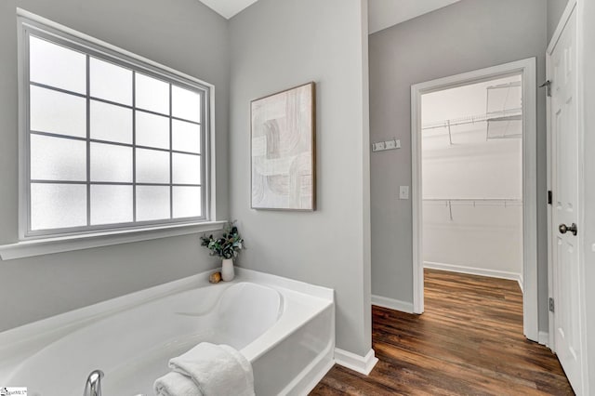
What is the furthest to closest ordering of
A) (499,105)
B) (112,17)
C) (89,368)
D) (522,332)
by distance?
(499,105)
(522,332)
(112,17)
(89,368)

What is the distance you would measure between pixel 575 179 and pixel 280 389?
1883mm

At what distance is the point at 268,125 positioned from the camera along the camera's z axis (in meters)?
2.06

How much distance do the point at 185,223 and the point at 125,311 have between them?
735 mm

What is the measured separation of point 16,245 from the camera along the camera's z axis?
1.25 meters

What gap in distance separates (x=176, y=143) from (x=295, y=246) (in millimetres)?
1275

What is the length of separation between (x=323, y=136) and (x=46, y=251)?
5.66 feet

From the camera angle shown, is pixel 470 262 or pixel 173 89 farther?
pixel 470 262

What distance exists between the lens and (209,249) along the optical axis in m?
2.19

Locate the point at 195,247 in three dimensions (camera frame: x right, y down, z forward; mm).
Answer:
(-840, 410, 2111)

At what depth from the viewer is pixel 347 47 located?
1.68 meters

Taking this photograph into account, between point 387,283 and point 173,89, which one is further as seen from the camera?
point 387,283

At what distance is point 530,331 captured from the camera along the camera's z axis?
1.92 meters

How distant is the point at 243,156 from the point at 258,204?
478 mm

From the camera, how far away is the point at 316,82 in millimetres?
1822

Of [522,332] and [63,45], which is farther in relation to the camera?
[522,332]

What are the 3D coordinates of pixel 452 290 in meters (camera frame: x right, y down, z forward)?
(1.81, 1.08, 2.99)

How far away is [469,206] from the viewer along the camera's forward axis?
368cm

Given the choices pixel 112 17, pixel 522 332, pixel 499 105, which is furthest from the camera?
pixel 499 105

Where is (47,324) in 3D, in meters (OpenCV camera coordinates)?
(-1.33, 0.68, 1.37)

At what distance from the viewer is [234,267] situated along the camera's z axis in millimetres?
2328

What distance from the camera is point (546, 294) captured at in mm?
1849

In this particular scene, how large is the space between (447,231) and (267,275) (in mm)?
3037
